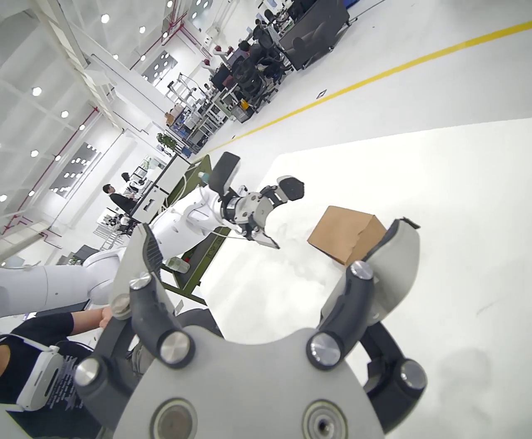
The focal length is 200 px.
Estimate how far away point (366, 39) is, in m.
2.342
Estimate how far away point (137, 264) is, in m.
0.094
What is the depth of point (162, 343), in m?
0.057
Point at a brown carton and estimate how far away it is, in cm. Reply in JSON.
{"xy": [344, 233], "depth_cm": 29.7}
